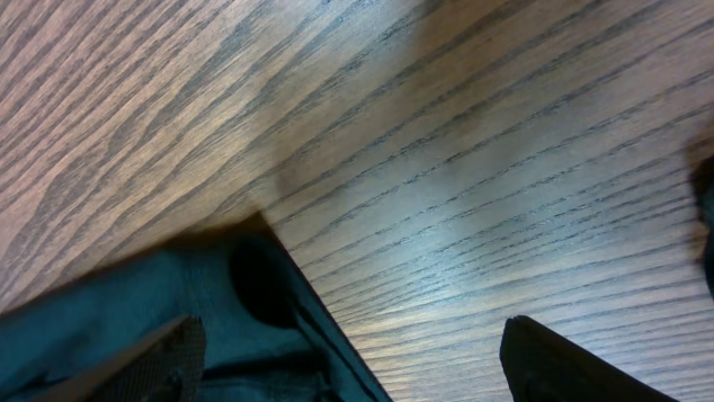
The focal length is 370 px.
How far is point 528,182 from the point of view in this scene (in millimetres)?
116

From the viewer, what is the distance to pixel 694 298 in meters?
0.13

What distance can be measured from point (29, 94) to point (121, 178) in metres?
0.04

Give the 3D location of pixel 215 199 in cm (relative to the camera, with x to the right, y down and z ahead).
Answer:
(-5.5, 0.0, 14.0)

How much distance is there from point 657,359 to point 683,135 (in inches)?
3.93

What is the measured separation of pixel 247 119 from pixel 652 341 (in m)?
0.17

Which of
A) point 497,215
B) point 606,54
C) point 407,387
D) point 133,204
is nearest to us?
point 606,54

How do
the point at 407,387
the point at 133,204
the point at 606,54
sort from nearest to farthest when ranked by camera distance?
the point at 606,54 < the point at 133,204 < the point at 407,387

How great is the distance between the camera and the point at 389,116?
11.2cm

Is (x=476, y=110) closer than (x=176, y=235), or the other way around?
(x=476, y=110)

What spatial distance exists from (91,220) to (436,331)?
0.522 feet

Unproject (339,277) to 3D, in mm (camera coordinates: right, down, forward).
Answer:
(-7, 32, 152)

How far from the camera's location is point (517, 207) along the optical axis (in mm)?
121

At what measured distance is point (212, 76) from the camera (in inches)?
4.47

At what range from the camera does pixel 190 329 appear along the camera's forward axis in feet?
0.29

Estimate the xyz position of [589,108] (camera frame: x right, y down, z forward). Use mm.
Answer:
(64, -26, 101)

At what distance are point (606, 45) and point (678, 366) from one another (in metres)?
0.14

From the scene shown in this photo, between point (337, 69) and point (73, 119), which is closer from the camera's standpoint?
point (337, 69)

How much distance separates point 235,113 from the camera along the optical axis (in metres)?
0.12

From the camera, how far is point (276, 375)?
0.17m

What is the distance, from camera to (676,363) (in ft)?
0.48

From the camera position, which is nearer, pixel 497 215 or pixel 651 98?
pixel 651 98

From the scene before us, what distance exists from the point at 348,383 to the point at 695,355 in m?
0.14
